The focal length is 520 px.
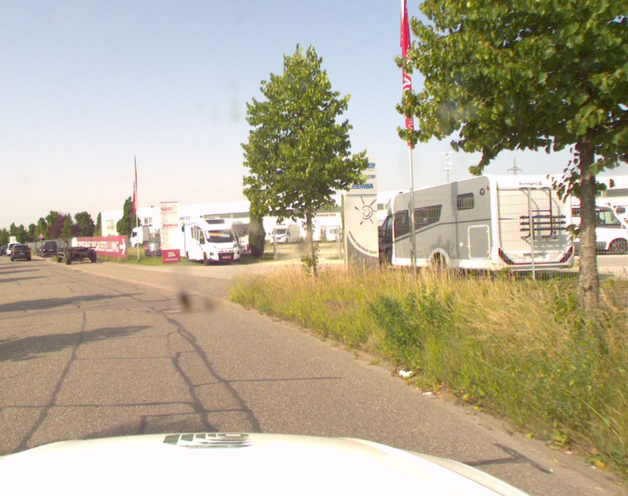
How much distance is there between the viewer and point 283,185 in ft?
36.7

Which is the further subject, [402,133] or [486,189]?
[486,189]

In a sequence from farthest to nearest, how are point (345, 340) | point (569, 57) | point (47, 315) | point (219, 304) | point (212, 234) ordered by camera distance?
point (212, 234)
point (219, 304)
point (47, 315)
point (345, 340)
point (569, 57)

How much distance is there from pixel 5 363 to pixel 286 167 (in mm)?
6921

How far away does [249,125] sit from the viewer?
1158cm

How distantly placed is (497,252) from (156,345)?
9670mm

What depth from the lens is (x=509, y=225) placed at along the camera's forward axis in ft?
47.6

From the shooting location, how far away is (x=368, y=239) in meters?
18.4

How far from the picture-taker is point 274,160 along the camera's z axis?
11833mm

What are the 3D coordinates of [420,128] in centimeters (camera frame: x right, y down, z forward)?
(92, -110, 517)

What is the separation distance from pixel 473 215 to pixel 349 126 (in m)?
5.15

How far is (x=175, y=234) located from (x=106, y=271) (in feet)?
17.4

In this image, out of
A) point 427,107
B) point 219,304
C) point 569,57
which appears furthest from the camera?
point 219,304

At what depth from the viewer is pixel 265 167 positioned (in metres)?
11.4

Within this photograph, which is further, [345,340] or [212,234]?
[212,234]

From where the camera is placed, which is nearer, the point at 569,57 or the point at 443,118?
the point at 569,57

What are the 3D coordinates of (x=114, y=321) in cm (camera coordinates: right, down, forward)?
(-395, 145, 976)

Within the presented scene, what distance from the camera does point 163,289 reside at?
1751 cm

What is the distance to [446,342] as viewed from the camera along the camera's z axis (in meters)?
5.83

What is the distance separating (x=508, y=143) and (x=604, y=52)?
1263 mm

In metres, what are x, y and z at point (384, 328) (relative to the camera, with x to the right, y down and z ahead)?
(0.74, 0.92, 6.39)

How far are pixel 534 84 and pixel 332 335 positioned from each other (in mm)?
4419

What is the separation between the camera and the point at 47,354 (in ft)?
22.5
